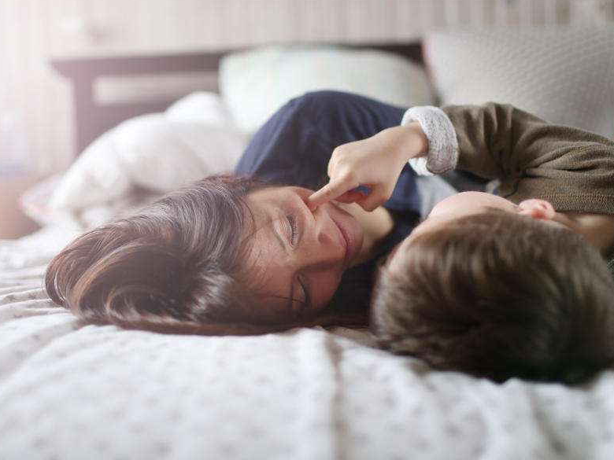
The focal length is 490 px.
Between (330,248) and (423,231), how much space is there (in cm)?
16

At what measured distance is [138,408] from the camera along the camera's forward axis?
36 cm

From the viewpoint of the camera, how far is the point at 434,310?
41 centimetres

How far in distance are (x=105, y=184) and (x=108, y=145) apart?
0.39 feet

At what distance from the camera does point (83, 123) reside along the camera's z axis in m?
1.88

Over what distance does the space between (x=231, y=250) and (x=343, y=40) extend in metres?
1.60

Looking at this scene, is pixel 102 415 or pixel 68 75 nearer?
pixel 102 415

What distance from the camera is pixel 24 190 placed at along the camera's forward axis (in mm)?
1828

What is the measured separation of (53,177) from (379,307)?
6.38 ft

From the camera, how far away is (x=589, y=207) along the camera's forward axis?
550mm

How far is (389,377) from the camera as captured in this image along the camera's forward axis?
0.41 m

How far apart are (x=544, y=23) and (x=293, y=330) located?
6.11 ft

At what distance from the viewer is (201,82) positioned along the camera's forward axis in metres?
1.98

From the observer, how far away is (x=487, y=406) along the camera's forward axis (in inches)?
14.2

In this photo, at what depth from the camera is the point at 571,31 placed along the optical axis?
1.38 m

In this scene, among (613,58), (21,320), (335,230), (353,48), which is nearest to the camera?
(21,320)

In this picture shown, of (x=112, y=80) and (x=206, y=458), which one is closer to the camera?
(x=206, y=458)

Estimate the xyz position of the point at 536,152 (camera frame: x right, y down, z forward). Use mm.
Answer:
(309, -104, 651)

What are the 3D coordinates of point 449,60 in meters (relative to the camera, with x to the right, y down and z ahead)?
(0.43, -0.50, 1.45)

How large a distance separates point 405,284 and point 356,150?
0.76 ft

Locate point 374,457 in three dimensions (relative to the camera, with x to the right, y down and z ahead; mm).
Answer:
(44, 148, 317)

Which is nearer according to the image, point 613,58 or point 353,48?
point 613,58

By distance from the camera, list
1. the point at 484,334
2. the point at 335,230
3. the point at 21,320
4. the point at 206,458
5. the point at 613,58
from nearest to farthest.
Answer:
the point at 206,458 < the point at 484,334 < the point at 21,320 < the point at 335,230 < the point at 613,58
